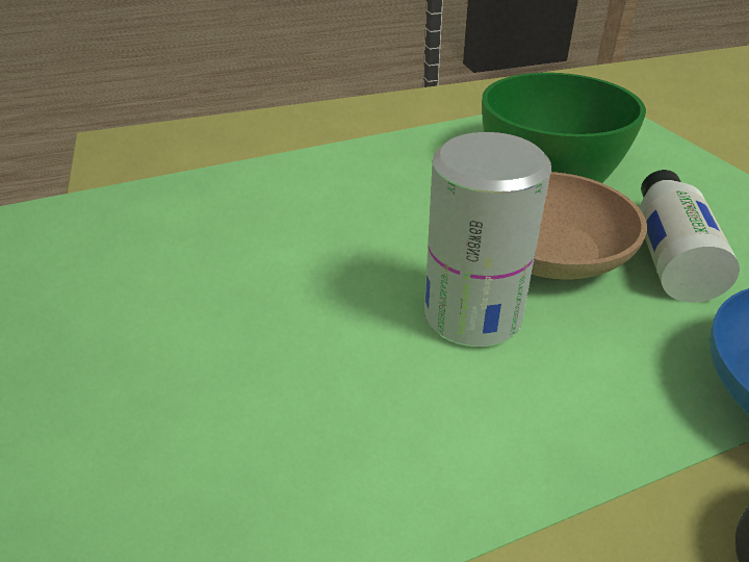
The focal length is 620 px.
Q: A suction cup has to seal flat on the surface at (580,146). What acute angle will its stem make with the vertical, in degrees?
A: 84 deg
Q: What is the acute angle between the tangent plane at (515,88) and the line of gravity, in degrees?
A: 7 deg
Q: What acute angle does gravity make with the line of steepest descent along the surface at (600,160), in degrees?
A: 14 deg
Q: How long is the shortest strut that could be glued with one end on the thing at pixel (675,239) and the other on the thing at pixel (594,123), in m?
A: 0.030 metres
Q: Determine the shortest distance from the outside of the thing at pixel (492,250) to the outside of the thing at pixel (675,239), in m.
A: 0.097 metres
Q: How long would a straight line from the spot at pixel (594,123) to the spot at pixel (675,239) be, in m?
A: 0.215 metres
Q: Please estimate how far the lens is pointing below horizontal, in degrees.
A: 39 deg
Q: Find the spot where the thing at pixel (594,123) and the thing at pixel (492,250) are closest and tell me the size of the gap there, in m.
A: 0.129 metres
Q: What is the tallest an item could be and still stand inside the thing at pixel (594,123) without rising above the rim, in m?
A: 0.061 metres
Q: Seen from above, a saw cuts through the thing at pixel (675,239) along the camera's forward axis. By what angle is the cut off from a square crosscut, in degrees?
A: 82 deg
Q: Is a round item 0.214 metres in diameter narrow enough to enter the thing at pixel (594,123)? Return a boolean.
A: false
